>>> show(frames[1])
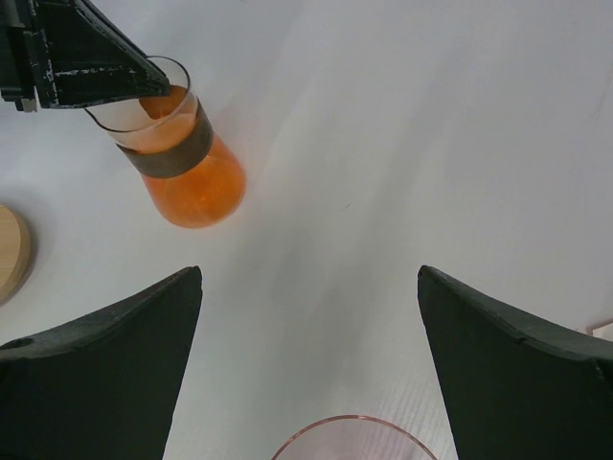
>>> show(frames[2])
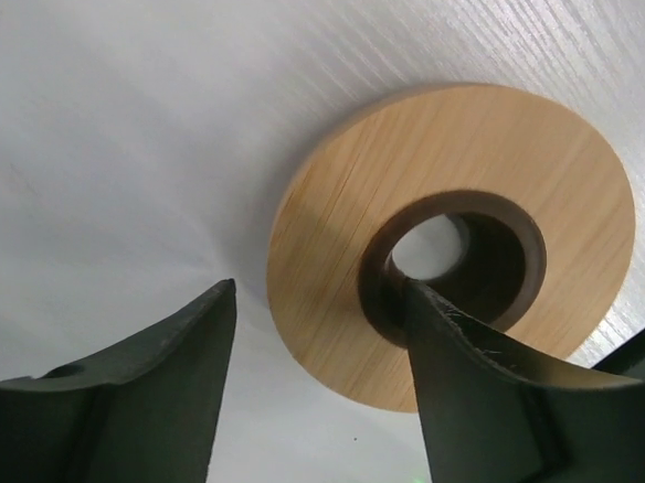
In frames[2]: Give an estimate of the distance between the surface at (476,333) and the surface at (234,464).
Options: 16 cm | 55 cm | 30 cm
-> 16 cm
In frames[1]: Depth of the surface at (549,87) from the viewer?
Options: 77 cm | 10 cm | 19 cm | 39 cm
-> 39 cm
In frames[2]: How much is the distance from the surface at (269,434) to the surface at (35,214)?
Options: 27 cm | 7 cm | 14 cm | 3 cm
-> 14 cm
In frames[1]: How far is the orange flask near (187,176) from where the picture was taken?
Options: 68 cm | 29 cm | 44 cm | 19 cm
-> 29 cm
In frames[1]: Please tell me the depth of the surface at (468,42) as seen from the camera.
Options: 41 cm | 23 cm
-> 41 cm
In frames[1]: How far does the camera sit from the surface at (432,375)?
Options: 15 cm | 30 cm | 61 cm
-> 30 cm
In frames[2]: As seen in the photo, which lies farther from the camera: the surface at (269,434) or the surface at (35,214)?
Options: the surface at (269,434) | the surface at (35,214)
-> the surface at (269,434)
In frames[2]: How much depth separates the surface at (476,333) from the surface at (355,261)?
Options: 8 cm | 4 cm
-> 4 cm
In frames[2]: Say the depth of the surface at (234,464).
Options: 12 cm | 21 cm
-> 21 cm
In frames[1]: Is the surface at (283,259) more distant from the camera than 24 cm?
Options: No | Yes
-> Yes
